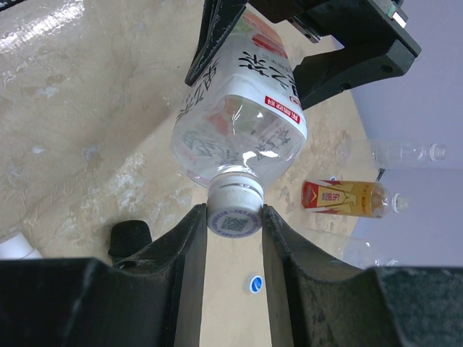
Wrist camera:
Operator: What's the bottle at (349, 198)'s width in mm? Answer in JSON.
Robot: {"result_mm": 60}
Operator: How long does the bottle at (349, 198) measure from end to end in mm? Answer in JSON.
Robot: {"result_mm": 185}
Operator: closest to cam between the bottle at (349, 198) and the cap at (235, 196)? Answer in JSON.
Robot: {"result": "cap"}
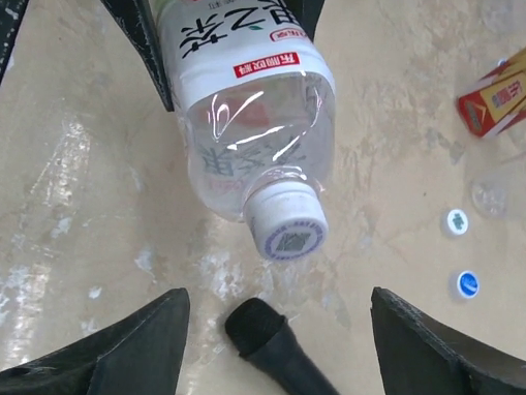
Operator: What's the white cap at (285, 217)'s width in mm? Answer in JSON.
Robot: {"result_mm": 28}
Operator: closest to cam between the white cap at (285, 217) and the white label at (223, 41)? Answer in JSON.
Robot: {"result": "white cap"}
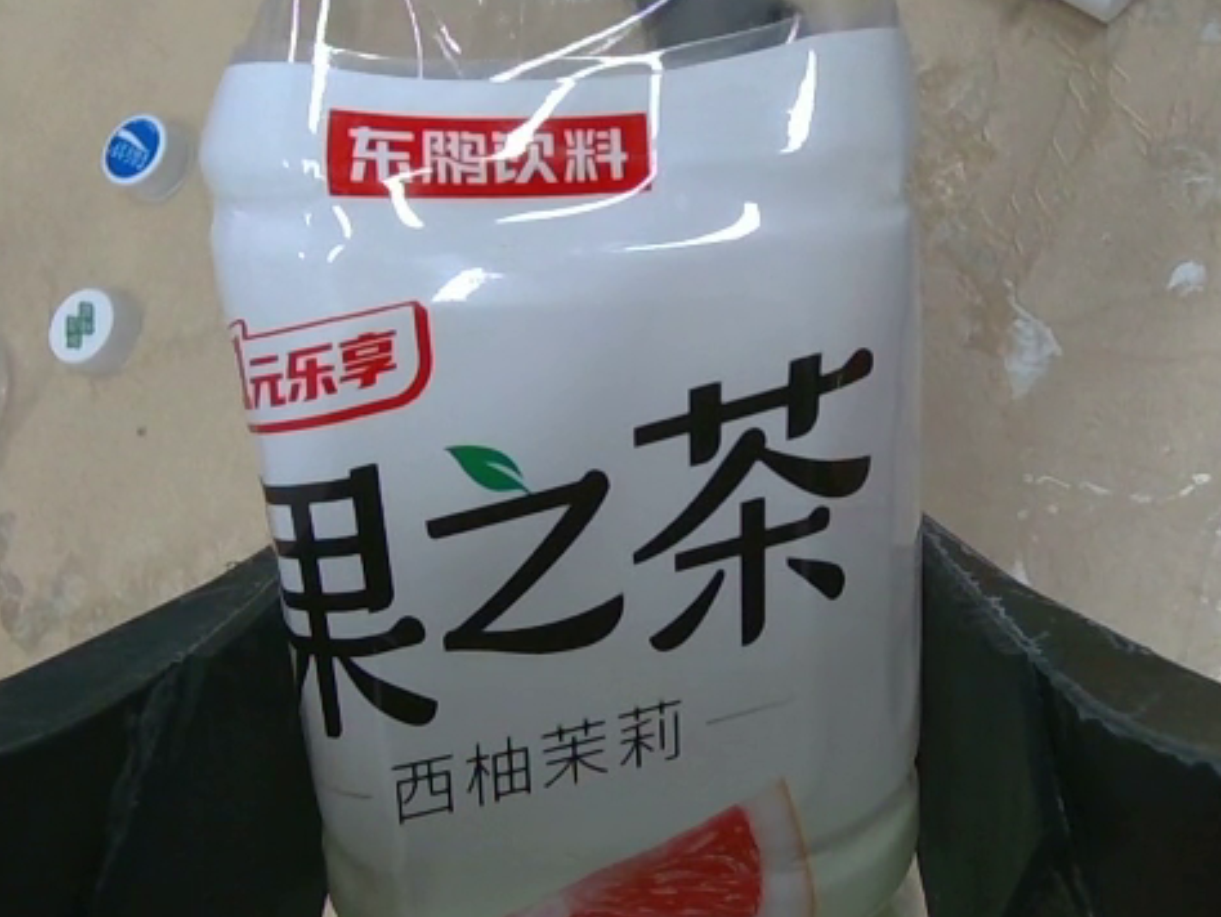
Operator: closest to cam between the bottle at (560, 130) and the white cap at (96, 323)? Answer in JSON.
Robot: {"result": "bottle"}
